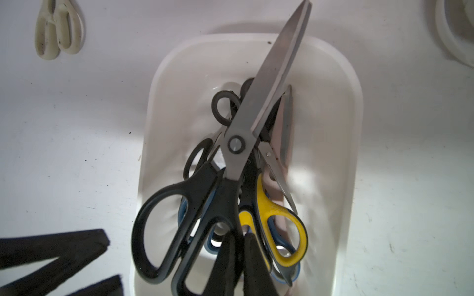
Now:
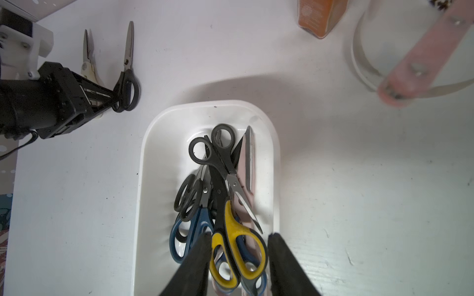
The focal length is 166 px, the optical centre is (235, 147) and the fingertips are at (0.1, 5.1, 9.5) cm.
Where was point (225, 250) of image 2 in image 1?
[256, 231]
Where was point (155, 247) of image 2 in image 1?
[160, 223]
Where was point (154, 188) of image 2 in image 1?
[161, 149]
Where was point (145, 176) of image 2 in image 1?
[152, 132]
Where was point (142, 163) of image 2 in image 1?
[151, 111]
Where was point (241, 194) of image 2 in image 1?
[275, 167]
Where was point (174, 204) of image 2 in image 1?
[183, 174]
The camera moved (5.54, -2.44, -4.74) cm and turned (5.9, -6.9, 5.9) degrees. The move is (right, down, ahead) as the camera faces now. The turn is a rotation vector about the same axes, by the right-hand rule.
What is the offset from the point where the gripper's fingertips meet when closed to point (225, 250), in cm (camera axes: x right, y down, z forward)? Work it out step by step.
Same point in image 1: (256, 231)
Lens distortion: small
Without the rotation = (256, 231) rotated by (-5.9, 6.9, -5.9) degrees = (289, 252)
Parallax in x = 289 − 225 = 64 px
Pixels from centre = 289 − 235 = 54 px
Depth = (focal length × move right − pixels from centre × move ahead) / parallax = (166 × 5.54 − 54 × (-4.74)) / 64 = (919.64 − (-255.96)) / 64 = 1175.6 / 64 = 18.4 cm
Right of the camera ≈ -1.1 cm
Down from the camera ≈ 10.7 cm
From the fingertips = (right, down, depth) − fingertips = (-1.1, 10.7, 18.4) − (0.1, 5.1, 9.5) = (-1.2, 5.6, 8.9) cm
Would closing now pinch that exact spot? no
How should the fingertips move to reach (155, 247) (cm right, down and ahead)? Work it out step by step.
Same point in image 1: (160, 223)
Lens distortion: small
Without the rotation = (160, 223) rotated by (-5.9, 6.9, -5.9) degrees = (189, 247)
Parallax in x = 189 − 155 = 34 px
Pixels from centre = 189 − 235 = -46 px
Depth = (focal length × move right − pixels from centre × move ahead) / parallax = (166 × 5.54 − (-46) × (-4.74)) / 34 = (919.64 − 218.04) / 34 = 701.6 / 34 = 20.6 cm
Right of the camera ≈ -10.0 cm
Down from the camera ≈ 11.7 cm
From the fingertips = (right, down, depth) − fingertips = (-10.0, 11.7, 20.6) − (0.1, 5.1, 9.5) = (-10.1, 6.6, 11.1) cm
Would closing now pinch that exact spot? no
